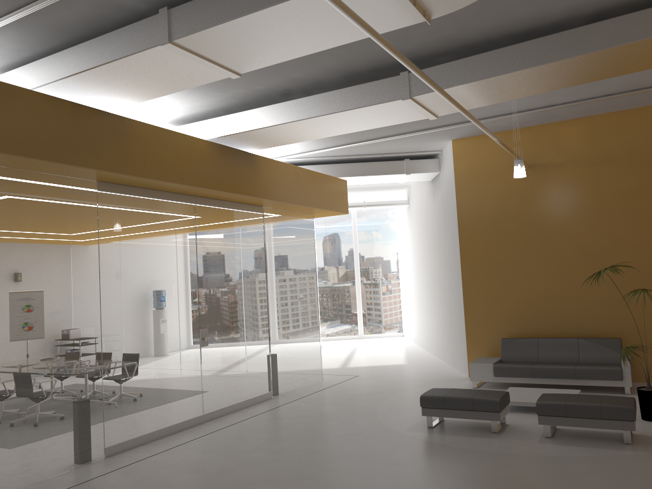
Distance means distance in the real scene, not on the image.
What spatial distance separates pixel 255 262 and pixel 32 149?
4455 millimetres

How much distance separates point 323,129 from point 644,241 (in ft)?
18.5

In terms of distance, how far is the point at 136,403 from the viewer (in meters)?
7.09

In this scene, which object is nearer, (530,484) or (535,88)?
(530,484)

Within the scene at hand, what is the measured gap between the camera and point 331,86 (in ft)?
24.6

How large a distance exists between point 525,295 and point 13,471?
8.15 m

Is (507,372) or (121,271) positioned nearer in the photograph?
(121,271)

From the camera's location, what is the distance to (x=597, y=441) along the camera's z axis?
6203mm

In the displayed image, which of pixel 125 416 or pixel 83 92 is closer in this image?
pixel 83 92

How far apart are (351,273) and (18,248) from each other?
13.5 metres

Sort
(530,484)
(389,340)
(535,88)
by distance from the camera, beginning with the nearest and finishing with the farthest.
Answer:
(530,484), (535,88), (389,340)

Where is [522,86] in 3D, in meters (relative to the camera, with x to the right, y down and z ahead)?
(2.28, -1.83, 6.55)

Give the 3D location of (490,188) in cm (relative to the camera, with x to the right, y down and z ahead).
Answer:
(305, -103, 1045)

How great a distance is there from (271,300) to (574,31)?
6193 mm

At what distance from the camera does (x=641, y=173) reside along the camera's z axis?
30.4 ft

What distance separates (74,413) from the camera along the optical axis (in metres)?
6.32

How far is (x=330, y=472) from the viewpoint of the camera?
5667 millimetres

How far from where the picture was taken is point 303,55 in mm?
5459

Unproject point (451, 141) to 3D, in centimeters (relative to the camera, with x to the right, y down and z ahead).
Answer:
(242, -199, 1090)

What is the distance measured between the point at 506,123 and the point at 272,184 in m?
4.25

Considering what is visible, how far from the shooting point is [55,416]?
611 centimetres

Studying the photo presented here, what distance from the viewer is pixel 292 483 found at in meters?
5.42

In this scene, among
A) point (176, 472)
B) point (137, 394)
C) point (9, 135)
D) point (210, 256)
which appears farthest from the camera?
point (210, 256)
